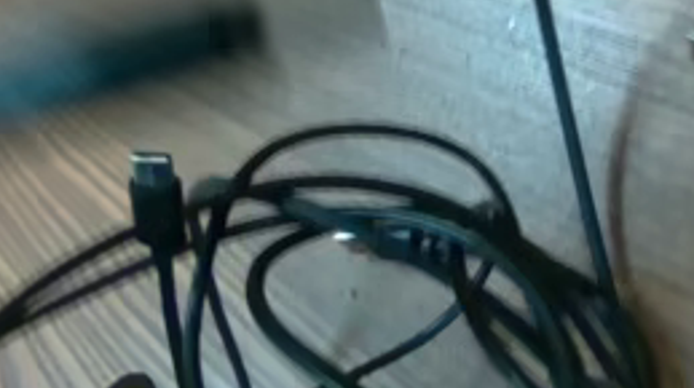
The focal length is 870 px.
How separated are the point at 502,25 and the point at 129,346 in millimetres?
207

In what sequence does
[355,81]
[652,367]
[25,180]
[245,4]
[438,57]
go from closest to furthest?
[652,367]
[438,57]
[355,81]
[245,4]
[25,180]

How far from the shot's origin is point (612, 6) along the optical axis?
24.8 centimetres

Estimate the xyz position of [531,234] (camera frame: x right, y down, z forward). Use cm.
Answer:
(5.4, 1.1, 25.7)

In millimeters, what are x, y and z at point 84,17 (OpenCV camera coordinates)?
(-131, -89, 431)

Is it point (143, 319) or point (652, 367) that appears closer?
point (652, 367)

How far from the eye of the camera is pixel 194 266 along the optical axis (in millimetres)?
351

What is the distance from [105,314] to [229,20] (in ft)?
0.451

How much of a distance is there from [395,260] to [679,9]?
117mm

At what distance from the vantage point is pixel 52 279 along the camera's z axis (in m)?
0.416

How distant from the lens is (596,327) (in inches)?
9.41

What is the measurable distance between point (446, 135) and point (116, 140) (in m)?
0.180

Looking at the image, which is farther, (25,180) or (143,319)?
(25,180)

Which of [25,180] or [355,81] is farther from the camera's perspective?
[25,180]

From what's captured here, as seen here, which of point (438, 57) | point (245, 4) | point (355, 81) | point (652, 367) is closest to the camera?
point (652, 367)

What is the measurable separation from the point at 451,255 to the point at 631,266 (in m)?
0.054

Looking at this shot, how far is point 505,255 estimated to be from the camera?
0.829 feet

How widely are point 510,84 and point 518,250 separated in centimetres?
5.2

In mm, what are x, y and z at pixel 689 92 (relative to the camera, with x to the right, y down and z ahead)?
(93, -28, 231)

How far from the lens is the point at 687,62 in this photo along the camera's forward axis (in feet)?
0.761

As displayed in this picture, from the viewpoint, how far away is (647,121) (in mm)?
238

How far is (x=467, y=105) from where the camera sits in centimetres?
27.7

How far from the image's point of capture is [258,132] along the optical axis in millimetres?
338
